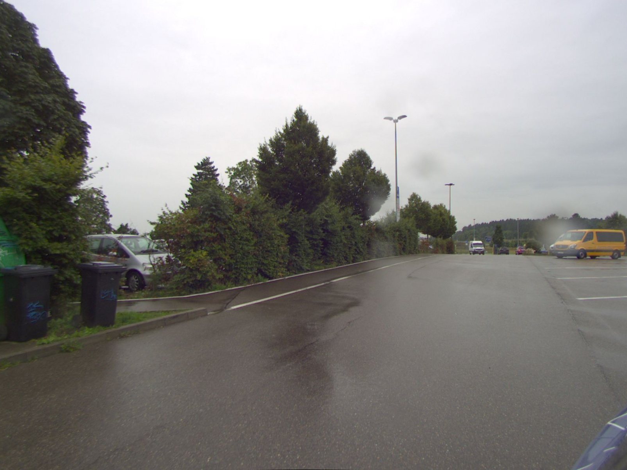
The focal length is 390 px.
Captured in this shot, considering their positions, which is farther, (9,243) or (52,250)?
(52,250)

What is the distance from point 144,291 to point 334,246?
31.7 feet

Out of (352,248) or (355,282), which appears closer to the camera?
(355,282)

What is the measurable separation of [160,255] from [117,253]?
113 cm

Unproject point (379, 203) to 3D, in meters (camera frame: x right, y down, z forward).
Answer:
(3.69, -1.72, 21.86)

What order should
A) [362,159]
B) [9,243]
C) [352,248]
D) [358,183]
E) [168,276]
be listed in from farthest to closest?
[362,159], [358,183], [352,248], [168,276], [9,243]

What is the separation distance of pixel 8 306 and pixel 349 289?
286 inches

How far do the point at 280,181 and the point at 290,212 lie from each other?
169 centimetres

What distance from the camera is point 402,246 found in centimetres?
2825

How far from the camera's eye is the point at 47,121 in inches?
345

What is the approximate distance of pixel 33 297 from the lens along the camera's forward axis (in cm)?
501

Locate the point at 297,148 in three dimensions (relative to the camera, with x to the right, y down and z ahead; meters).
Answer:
(-0.63, -3.23, 15.06)

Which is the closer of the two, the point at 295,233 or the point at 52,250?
the point at 52,250

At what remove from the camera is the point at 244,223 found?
1154 centimetres

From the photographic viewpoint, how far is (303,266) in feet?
48.5

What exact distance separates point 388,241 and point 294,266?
12404 millimetres

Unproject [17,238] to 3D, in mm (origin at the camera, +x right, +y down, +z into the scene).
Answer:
(-4036, 48, 5239)

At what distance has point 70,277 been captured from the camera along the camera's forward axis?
239 inches

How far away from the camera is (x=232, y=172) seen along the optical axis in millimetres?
61925

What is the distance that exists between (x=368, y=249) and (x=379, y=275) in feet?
32.3

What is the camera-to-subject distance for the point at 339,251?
59.3ft

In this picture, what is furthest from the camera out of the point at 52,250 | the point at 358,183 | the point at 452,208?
the point at 452,208

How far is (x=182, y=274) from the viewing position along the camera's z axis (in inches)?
378
